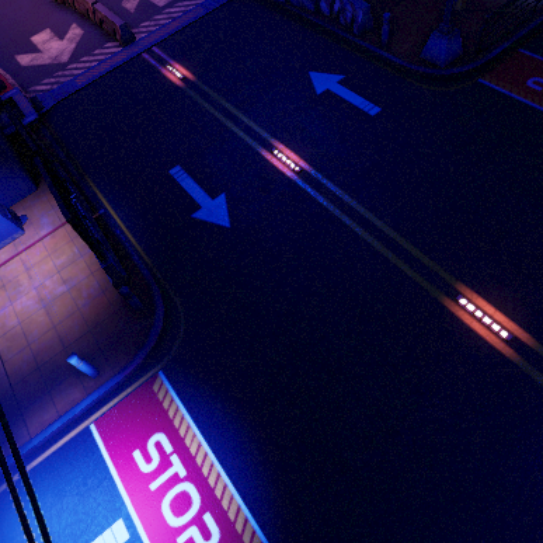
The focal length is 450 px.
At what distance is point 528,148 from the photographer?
11775mm

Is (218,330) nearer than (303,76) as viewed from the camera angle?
Yes

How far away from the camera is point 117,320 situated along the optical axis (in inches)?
416

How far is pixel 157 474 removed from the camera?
29.9ft

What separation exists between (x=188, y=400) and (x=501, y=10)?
43.1 ft

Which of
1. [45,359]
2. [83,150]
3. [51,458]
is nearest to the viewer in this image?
[51,458]

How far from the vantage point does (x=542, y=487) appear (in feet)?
27.7

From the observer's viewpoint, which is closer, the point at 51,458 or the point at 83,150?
the point at 51,458

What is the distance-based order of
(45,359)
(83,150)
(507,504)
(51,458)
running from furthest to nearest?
(83,150)
(45,359)
(51,458)
(507,504)

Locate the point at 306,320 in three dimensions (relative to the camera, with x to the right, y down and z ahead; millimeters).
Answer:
(718, 1023, 10269)

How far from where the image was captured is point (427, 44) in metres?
13.2

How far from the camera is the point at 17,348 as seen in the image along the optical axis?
34.6 ft

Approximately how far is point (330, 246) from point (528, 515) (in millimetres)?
5989

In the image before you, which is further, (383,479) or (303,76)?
(303,76)

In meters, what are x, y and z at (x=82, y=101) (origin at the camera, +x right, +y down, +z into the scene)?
(-6.93, -6.21, 15.15)

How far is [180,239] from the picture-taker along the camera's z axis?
11.7 m

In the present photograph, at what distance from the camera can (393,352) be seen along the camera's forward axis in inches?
384

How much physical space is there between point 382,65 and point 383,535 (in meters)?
12.4

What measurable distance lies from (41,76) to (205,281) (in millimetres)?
12217

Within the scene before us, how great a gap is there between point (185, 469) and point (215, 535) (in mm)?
1208

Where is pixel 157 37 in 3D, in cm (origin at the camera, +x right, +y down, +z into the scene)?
(-450, -927, 1639)

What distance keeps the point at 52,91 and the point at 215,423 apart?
13592 millimetres

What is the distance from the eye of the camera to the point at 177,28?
1648 centimetres
